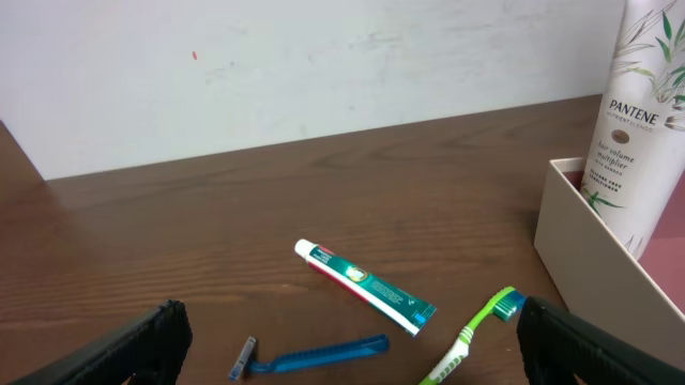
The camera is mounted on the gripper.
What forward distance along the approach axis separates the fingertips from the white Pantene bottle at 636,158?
about 130 millimetres
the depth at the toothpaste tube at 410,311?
about 275 millimetres
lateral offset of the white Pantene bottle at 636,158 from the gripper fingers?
right by 180 millimetres
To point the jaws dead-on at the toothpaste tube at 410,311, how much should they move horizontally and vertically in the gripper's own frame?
right by 52 millimetres, down by 133 millimetres
